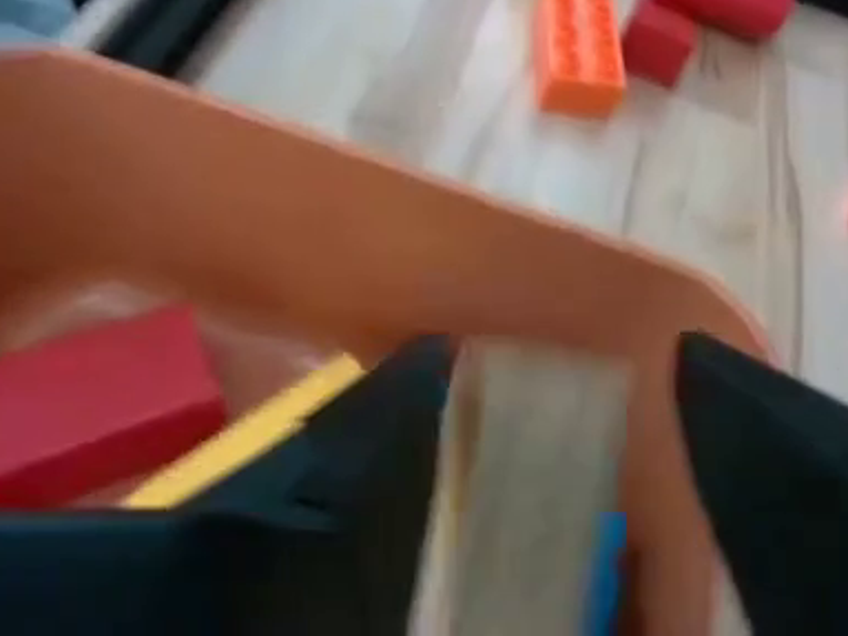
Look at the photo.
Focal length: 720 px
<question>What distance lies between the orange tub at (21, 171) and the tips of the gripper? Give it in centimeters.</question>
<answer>14.0 centimeters.</answer>
